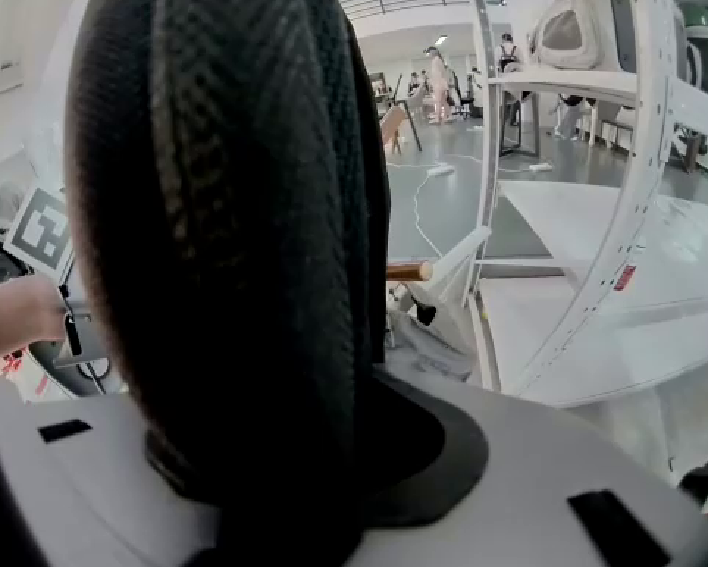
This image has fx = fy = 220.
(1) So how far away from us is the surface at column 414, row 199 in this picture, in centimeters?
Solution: 151.0 cm
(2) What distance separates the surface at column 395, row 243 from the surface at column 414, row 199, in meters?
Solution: 0.532 m
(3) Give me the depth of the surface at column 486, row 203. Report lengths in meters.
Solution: 0.742 m
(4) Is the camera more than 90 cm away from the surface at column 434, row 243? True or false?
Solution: true
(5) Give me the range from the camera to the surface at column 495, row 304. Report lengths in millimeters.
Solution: 925 mm
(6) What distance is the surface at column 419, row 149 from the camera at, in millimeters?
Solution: 2355 mm
